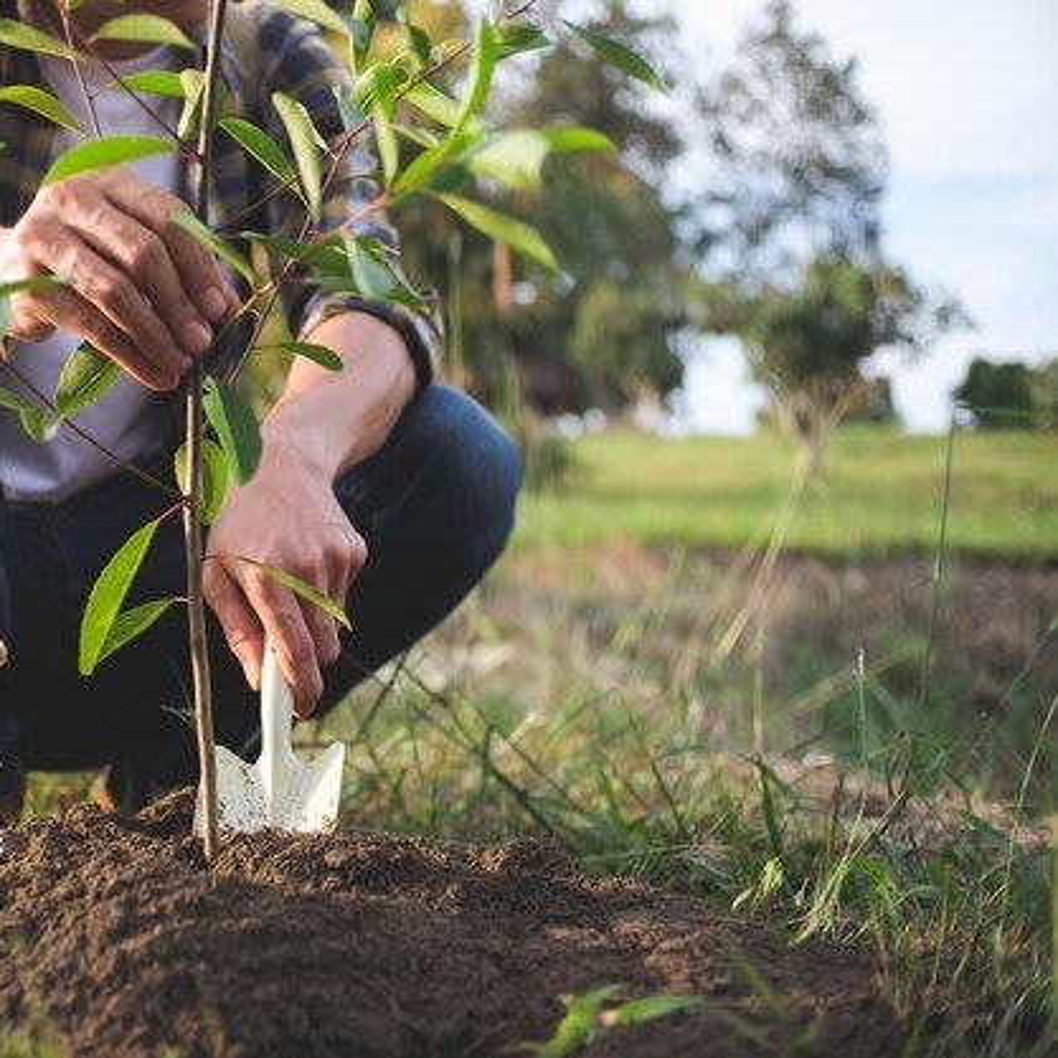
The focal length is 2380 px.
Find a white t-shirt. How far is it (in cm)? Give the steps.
Position in the image: (49, 356)
Edge pixels: (64, 498), (125, 62)
Size in the image = √((125 - 64)² + (498 - 62)²) = 440 px
True size ≈ 29.8 cm
Distance from the camera = focal length · true size / size in the image = 2380 · 29.8 / 440 = 161.2 cm
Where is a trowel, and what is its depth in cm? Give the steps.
Position in the image: (277, 772)
Edge pixels: (272, 645), (277, 828)
Size in the image = √((277 - 272)² + (828 - 645)²) = 183 px
True size ≈ 10.3 cm
Distance from the camera = focal length · true size / size in the image = 2380 · 10.3 / 183 = 134.0 cm
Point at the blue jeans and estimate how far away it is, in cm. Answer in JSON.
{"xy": [41, 567], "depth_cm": 156.0}
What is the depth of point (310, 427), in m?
1.47
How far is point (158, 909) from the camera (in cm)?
112.2
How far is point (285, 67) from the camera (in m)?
1.61
